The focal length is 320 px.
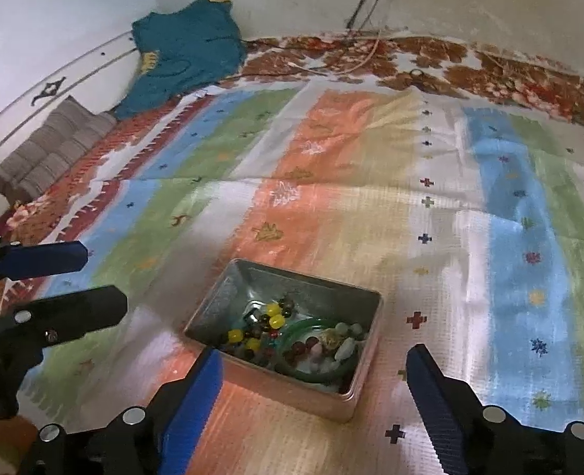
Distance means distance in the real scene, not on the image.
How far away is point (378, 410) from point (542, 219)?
0.34m

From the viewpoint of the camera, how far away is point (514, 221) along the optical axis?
1.131 feet

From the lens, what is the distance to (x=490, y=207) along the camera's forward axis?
1.219 ft

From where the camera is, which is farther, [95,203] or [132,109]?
[132,109]

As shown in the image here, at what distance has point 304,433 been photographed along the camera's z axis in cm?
22.5

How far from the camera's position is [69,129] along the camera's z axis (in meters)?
0.73

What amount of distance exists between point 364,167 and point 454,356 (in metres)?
0.31

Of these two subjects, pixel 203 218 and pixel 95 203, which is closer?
pixel 203 218

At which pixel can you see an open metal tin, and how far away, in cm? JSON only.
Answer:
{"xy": [216, 297], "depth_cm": 27.4}

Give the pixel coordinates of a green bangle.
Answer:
(316,376)

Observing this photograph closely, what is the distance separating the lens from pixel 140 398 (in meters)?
0.26

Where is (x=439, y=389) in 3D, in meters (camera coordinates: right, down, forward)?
(0.043, 0.044, 0.079)

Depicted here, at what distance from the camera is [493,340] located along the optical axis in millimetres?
254

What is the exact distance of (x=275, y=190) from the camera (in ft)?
1.48

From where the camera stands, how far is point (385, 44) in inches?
33.40

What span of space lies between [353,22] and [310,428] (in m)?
1.12

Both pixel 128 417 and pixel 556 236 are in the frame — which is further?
pixel 556 236

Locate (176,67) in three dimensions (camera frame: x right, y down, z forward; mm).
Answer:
(-373, -547, 876)

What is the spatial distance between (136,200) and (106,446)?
1.691 feet
